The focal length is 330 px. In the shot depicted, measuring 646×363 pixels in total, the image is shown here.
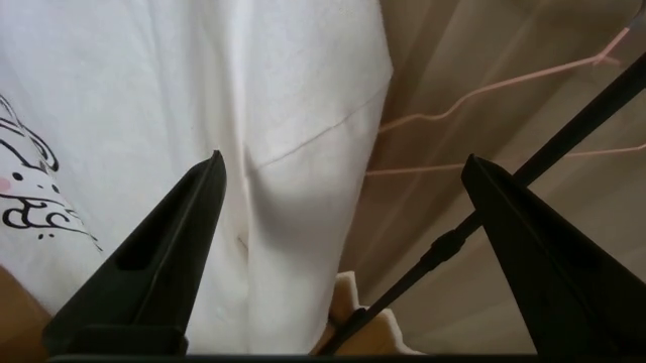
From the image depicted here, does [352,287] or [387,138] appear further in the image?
[352,287]

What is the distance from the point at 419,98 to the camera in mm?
623

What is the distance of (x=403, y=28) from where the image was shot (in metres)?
0.615

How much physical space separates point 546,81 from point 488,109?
0.357ft

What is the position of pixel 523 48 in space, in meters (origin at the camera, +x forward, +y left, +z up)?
(0.507, -0.311, 0.204)

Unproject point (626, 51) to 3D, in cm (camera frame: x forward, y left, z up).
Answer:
(40.4, -37.4, 15.9)

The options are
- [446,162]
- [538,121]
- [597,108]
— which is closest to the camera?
[597,108]

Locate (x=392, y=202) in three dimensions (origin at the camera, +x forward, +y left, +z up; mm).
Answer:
(894, -189, -57)

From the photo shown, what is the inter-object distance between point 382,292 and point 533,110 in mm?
761

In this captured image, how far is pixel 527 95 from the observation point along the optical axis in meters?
0.518

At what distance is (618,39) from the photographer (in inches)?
15.95

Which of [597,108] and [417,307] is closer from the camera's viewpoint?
[597,108]

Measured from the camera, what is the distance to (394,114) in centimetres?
68.1

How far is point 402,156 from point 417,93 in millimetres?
172

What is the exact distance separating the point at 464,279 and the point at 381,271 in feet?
0.906

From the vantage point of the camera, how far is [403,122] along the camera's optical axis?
0.672m

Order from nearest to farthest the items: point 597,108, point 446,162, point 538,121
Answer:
point 597,108 → point 538,121 → point 446,162

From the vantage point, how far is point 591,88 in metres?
0.443

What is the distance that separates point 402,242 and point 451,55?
1.768 ft

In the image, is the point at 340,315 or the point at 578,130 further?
the point at 340,315

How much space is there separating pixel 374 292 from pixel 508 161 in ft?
2.350

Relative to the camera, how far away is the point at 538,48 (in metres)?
0.487

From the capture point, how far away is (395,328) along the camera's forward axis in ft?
4.004
